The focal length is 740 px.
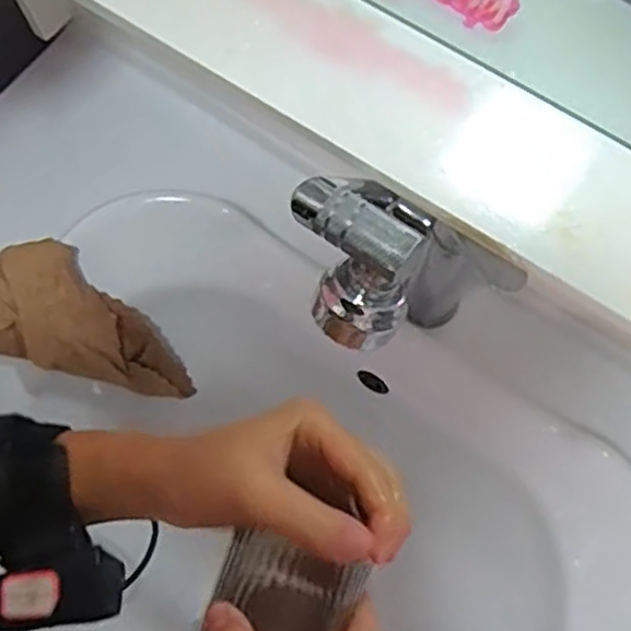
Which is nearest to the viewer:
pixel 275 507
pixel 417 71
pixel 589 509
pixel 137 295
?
pixel 275 507

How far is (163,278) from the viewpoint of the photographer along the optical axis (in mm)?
628

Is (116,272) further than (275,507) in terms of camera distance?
Yes

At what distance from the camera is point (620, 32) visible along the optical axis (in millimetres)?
456

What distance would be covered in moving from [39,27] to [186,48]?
0.287 m

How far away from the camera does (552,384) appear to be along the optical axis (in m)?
0.611

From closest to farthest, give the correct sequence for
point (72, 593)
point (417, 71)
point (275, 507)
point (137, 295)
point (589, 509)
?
point (275, 507)
point (72, 593)
point (417, 71)
point (589, 509)
point (137, 295)

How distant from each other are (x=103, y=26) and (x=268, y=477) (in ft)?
1.638

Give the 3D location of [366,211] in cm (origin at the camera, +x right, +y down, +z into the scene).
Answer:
(2.5, -5.0, 35.4)

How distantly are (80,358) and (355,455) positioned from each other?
328 mm

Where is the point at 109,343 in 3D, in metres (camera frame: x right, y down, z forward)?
(-0.174, 0.024, 0.627)

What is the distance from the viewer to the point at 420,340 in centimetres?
64.3

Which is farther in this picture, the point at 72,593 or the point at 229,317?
the point at 229,317

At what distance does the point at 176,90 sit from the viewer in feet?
2.348

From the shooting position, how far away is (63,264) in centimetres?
58.9

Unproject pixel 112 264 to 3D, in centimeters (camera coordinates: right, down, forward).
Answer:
(-16.9, -4.3, 61.4)

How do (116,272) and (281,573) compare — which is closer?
(281,573)

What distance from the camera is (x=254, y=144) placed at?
755 millimetres

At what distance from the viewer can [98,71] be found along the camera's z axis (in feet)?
2.275

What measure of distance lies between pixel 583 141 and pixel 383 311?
0.176 metres

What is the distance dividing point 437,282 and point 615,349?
0.531 ft

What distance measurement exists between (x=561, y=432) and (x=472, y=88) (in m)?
0.287

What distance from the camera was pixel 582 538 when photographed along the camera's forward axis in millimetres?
568
